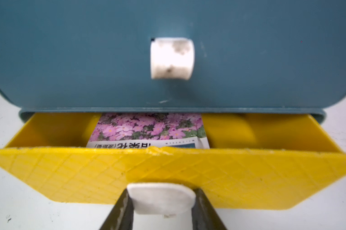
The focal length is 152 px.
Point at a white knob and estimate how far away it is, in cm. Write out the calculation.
Pixel: (171, 57)
Edge pixels: (150, 58), (194, 58)
Apparent size = 194 - 150 = 44 px
Real size ≈ 1.5 cm
Distance from the camera = focal length × real size / apparent size = 152 × 1.5 / 44 = 5.2 cm
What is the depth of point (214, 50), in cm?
6.0
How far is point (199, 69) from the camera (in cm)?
6.6
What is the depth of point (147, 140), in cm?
13.7
